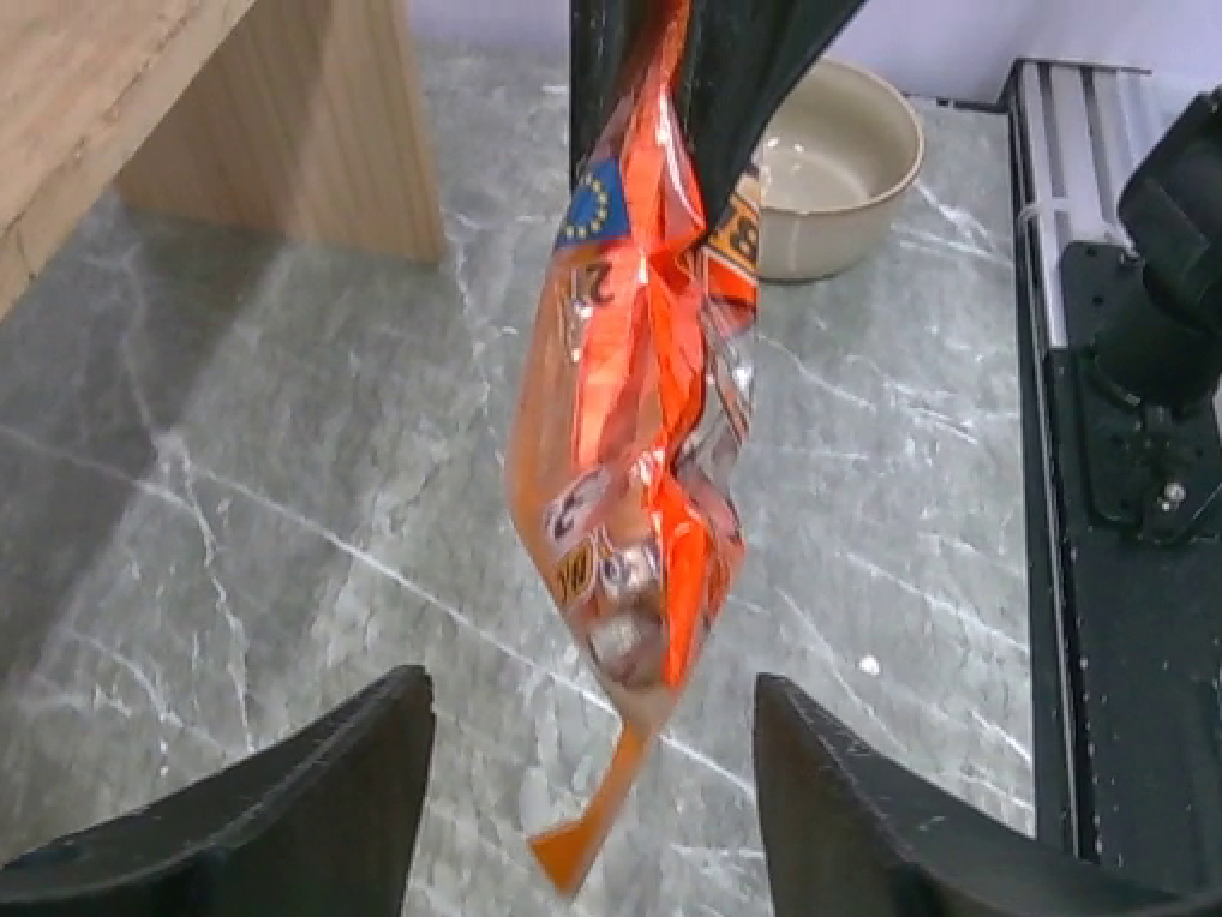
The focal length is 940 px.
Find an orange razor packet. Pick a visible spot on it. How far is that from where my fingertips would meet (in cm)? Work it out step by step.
Where the fingertips would meet: at (590, 694), depth ~ 14.9 cm
Orange razor packet: at (627, 438), depth ~ 13.2 cm
Ahead = object depth - fingertip depth = 13.2 - 14.9 = -1.7 cm
Right of the fingertips ~ 0.6 cm
Down from the fingertips ~ -3.8 cm
Straight-line distance = sqrt(ahead**2 + right**2 + down**2) = sqrt((-1.7)**2 + 0.6**2 + (-3.8)**2) = 4.2 cm
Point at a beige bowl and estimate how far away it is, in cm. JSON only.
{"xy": [848, 138], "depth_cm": 56.3}
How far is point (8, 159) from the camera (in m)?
0.253
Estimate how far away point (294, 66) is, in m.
0.449
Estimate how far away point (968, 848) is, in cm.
8.0
